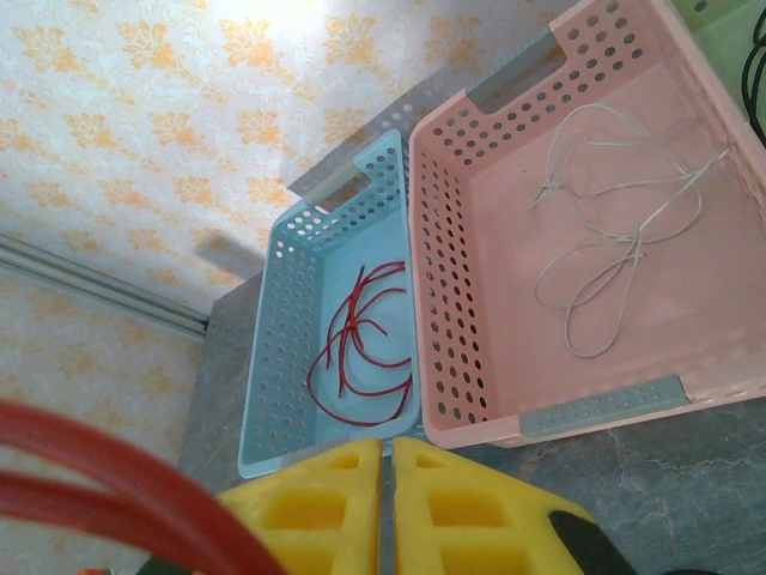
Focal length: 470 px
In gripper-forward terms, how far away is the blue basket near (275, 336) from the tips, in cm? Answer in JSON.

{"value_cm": 35}

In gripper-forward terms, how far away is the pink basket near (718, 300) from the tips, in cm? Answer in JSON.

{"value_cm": 17}

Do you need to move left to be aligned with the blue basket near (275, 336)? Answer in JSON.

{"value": true}

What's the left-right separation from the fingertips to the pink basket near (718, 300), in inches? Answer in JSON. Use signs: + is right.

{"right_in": 8}

